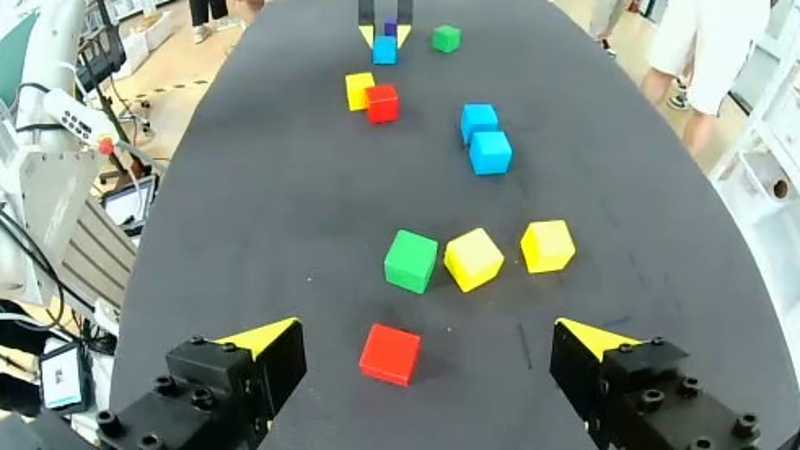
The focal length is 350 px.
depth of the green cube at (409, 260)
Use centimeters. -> Approx. 23.1 centimeters.
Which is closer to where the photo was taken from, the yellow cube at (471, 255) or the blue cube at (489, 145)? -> The yellow cube.
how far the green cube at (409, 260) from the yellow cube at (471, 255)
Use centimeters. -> Approx. 4.3 centimeters.
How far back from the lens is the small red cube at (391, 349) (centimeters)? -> Approx. 19.2 centimeters.
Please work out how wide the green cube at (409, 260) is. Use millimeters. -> Approx. 32 millimeters.
